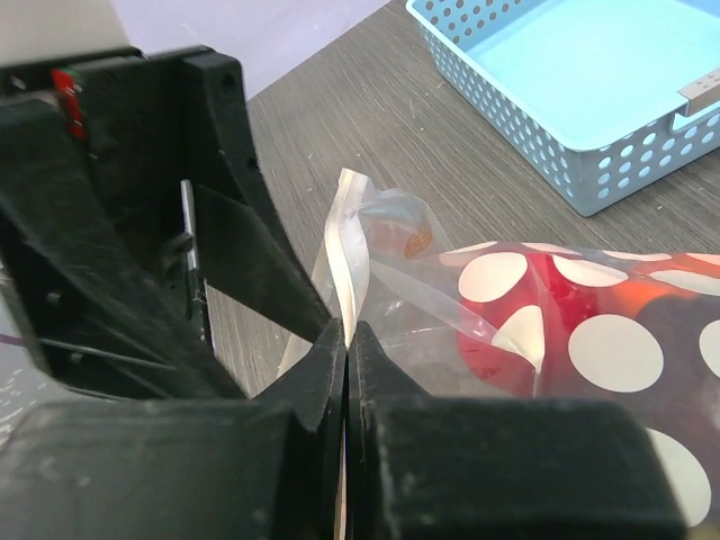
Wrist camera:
the spot at pixel <64, 182> range from camera	115 millimeters
the spot at pixel <421, 68> range from camera	515 millimeters
the spot at pixel <667, 420> range from camera	137 millimeters
the spot at pixel <676, 192> range from camera	305 millimeters
the spot at pixel <510, 313> range from camera	172 millimeters
the spot at pixel <606, 371> range from camera	149 millimeters
distance from camera to the spot at pixel <317, 254>	434 millimeters
the spot at pixel <421, 68> distance from the spot at pixel <510, 313>	429 millimeters
